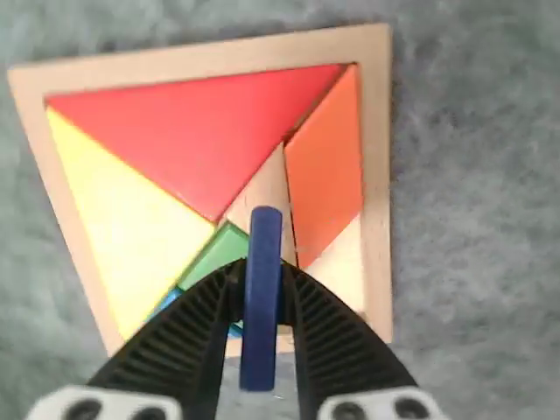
distance camera to the yellow triangle near (123, 227) ... 15.1 centimetres
camera-to-red triangle near (201, 132) distance ... 13.5 centimetres
depth reading for point (318, 111) ... 13.0 centimetres
the wooden tray near (377, 132) z distance from camera ... 13.3 centimetres
line length point (61, 71) to the yellow triangle near (123, 227) ... 5.7 centimetres
farthest of point (125, 61) and point (493, 347) ... point (493, 347)
point (555, 275) depth ... 15.7 centimetres
